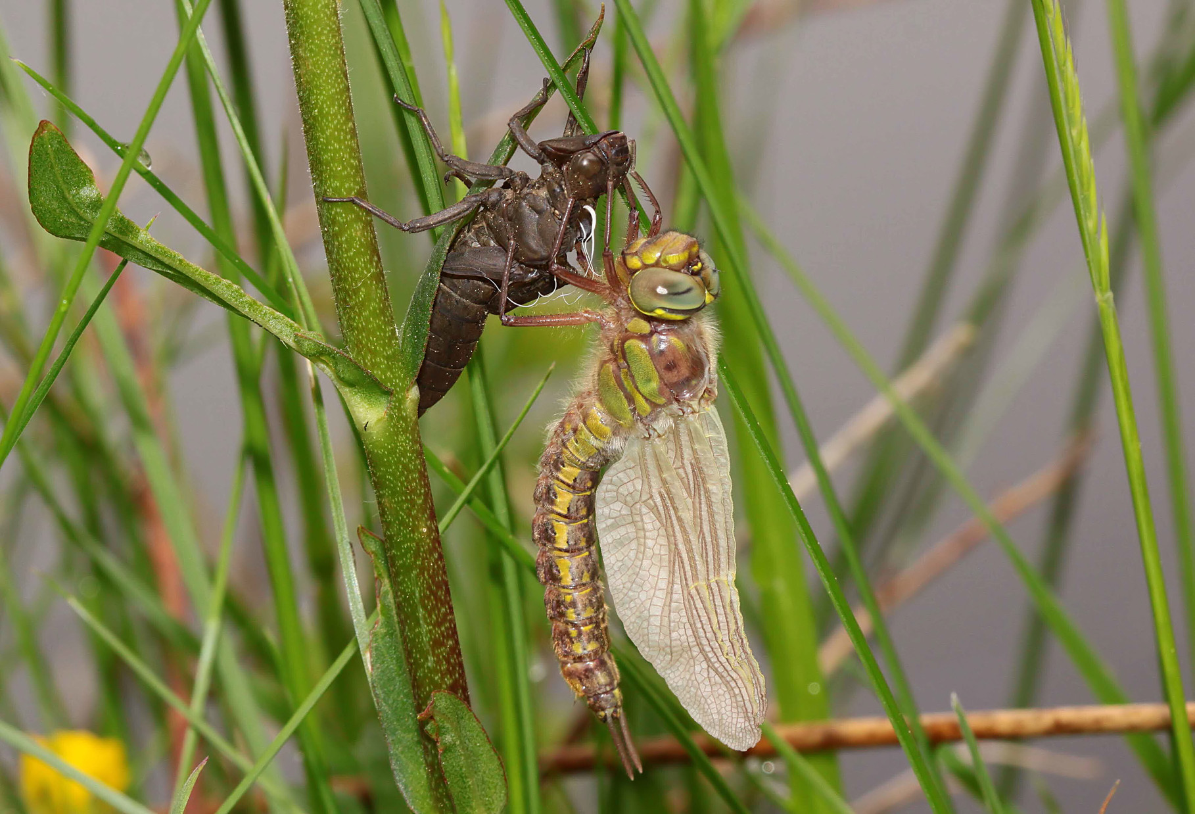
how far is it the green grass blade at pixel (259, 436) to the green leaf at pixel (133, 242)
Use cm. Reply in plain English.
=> I get 3.6 cm.
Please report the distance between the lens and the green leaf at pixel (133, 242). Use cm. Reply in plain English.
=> Somewhere near 10.5 cm.
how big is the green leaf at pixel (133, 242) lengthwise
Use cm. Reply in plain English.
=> I'd say 3.6 cm.
